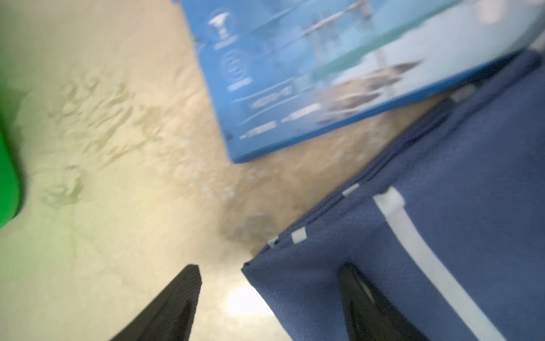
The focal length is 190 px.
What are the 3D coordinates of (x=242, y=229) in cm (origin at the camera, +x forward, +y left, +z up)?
(11.2, 1.6, -3.3)

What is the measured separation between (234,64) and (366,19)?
56 mm

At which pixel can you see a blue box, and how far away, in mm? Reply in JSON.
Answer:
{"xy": [295, 74], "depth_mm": 83}

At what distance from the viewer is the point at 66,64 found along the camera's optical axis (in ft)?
0.441

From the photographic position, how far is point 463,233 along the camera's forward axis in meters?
0.084

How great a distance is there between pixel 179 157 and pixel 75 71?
98 millimetres

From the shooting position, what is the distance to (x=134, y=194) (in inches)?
5.08

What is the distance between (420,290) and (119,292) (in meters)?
0.187

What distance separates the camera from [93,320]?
14.7 centimetres

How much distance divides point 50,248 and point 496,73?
291 millimetres

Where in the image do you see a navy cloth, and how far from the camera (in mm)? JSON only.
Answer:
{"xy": [442, 207], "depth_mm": 86}

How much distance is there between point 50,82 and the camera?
0.457 feet

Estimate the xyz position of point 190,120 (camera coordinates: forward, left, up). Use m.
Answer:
(0.115, 0.047, 0.027)

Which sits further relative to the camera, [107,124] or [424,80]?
[107,124]

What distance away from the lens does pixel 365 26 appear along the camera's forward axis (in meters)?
0.075

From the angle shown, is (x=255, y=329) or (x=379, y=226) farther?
(x=255, y=329)

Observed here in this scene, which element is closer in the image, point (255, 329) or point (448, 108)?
point (448, 108)

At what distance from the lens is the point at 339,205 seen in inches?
3.64

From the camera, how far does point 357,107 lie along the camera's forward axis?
0.256 ft
